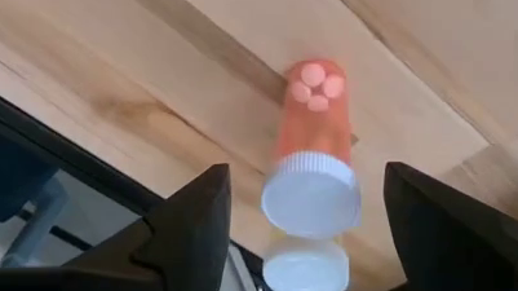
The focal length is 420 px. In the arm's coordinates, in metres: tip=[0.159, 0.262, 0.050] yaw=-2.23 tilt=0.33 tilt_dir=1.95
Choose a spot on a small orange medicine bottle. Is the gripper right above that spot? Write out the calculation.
Small orange medicine bottle: at (310, 199)
Spot straight below the gripper: (315, 176)
Error right in the image: about 0.000 m
Error up in the image: about -0.005 m
Image right, in the arm's axes = (cos(yaw), sin(yaw)) = (cos(-2.23), sin(-2.23)) = (-0.612, -0.790)
Image up, in the arm's axes = (-sin(yaw), cos(yaw)) = (0.790, -0.612)
Move = error right * image right + error up * image up = 0.000 * (-0.612, -0.790) + (-0.005) * (0.790, -0.612) = (-0.004, 0.003) m
Target = tip + move = (0.159, 0.262) + (-0.004, 0.003) = (0.155, 0.265) m
Distance to move = sqrt((-0.004)^2 + 0.003^2) = 0.005 m
Lined up (within 0.02 m)? 0.005 < 0.02, so yes
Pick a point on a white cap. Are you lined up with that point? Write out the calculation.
White cap: at (305, 263)
Spot straight below the gripper: (315, 176)
Error right in the image: about 0.000 m
Error up in the image: about -0.028 m
Image right, in the arm's axes = (cos(yaw), sin(yaw)) = (cos(-2.23), sin(-2.23)) = (-0.612, -0.790)
Image up, in the arm's axes = (-sin(yaw), cos(yaw)) = (0.790, -0.612)
Move = error right * image right + error up * image up = 0.000 * (-0.612, -0.790) + (-0.028) * (0.790, -0.612) = (-0.022, 0.017) m
Target = tip + move = (0.159, 0.262) + (-0.022, 0.017) = (0.137, 0.279) m
Distance to move = sqrt((-0.022)^2 + 0.017^2) = 0.028 m
Lined up (within 0.02 m)? 0.028 >= 0.02, so no
